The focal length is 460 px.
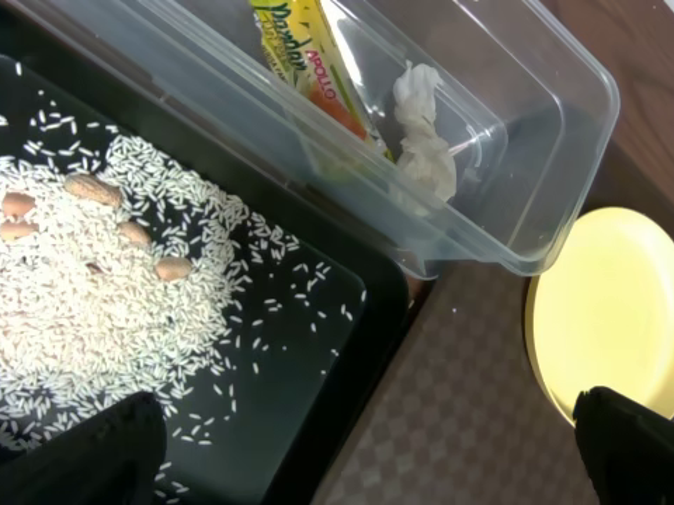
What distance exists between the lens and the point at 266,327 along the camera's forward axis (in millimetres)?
278

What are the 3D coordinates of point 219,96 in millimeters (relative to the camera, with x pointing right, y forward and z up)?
(-58, 231, 78)

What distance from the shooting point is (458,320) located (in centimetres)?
32.1

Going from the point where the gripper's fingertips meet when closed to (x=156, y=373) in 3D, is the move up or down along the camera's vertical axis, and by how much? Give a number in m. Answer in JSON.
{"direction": "down", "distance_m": 0.033}

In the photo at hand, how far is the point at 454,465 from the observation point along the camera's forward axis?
0.31 meters

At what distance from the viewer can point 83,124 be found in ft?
0.84

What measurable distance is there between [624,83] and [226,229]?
0.38 metres

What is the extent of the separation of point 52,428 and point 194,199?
13.9 cm

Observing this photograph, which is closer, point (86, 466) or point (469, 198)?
point (86, 466)

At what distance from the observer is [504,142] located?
32.7cm

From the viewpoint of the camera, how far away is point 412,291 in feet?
1.00

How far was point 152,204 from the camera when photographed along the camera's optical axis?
0.863 feet

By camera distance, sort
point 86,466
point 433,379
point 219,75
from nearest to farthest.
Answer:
point 86,466
point 219,75
point 433,379

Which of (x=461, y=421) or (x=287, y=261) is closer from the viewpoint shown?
(x=287, y=261)

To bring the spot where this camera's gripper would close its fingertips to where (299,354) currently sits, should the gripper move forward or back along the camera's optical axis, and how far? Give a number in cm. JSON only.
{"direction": "forward", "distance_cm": 18.8}

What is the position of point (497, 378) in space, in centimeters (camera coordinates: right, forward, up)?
(11.8, 32.7, -9.2)

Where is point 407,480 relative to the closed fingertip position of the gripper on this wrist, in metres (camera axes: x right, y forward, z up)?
(0.042, 0.204, -0.118)

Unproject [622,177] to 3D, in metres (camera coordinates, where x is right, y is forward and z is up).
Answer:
(0.250, 0.381, 0.066)

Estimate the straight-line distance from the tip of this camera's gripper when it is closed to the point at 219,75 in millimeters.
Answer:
163

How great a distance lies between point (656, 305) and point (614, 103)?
226mm

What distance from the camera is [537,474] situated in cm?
33.3

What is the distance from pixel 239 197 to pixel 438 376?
179 mm

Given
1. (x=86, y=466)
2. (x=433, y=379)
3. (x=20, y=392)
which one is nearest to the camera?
(x=86, y=466)

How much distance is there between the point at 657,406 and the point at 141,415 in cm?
42.1

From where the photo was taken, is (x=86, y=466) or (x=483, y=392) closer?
(x=86, y=466)

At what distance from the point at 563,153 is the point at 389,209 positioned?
11.3 centimetres

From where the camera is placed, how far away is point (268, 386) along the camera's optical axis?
0.905 ft
